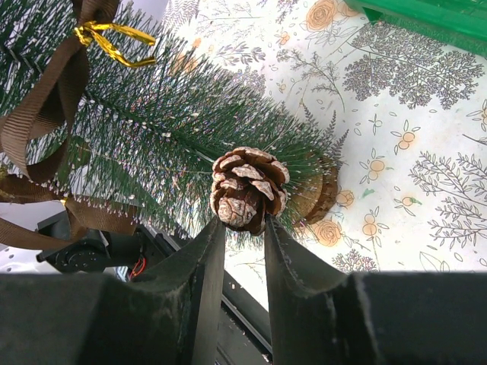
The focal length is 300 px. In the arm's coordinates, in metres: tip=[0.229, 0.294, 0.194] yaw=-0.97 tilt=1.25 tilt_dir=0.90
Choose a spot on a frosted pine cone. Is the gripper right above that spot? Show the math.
Frosted pine cone: at (247, 188)
Where the gripper would land: (369, 242)
Error right in the picture ~ 0.016 m (measured parallel to the ground, though from here the point appears left of the landing spot)
Error up in the picture ~ 0.012 m
Picture right, in the arm's axes = (cos(yaw), sin(yaw)) = (cos(-0.97), sin(-0.97)) = (0.565, -0.825)
Picture up, in the arm's axes = (-sin(yaw), cos(yaw)) = (0.825, 0.565)
Move = error right * picture right + error up * picture up = 0.016 * (0.565, -0.825) + 0.012 * (0.825, 0.565) = (0.019, -0.006) m
Goal = tip + move = (0.229, 0.294) + (0.019, -0.006) = (0.248, 0.288) m
Length of the move = sqrt(0.019**2 + (-0.006)**2) = 0.01992 m
Lined up (within 0.02 m)? 0.01992 < 0.02, so yes
